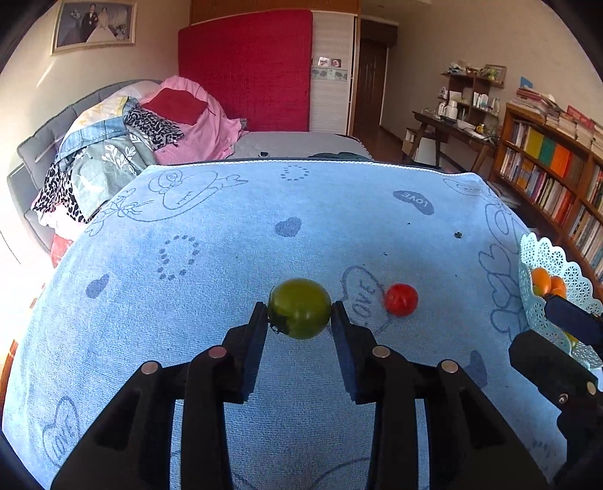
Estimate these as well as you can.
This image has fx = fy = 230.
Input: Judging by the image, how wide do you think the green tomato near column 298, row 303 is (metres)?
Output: Approximately 0.033 metres.
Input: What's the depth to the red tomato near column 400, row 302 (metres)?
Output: 0.174 metres or so.
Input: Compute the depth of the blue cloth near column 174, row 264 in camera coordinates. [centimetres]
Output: It's 21.5 centimetres away.
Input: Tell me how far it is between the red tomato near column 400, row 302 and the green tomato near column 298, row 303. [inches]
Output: 4.1 inches or so.
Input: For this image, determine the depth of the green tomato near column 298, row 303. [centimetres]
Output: I'd say 11.4 centimetres.
